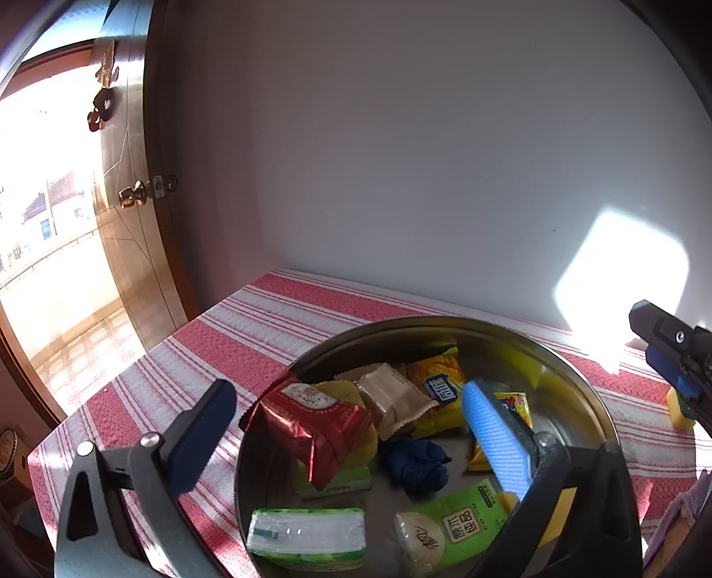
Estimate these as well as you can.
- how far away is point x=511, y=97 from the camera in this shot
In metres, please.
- Estimated at 0.219 metres.
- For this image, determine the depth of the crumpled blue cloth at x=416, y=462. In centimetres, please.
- The crumpled blue cloth at x=416, y=462 sits about 15.7 centimetres away.
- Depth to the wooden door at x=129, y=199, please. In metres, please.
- Estimated at 0.453 metres.
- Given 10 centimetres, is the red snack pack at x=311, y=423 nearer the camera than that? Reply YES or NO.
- NO.
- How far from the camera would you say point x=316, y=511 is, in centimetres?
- Around 9.7 centimetres.
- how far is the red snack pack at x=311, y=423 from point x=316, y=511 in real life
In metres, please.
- My estimate is 0.048 metres.
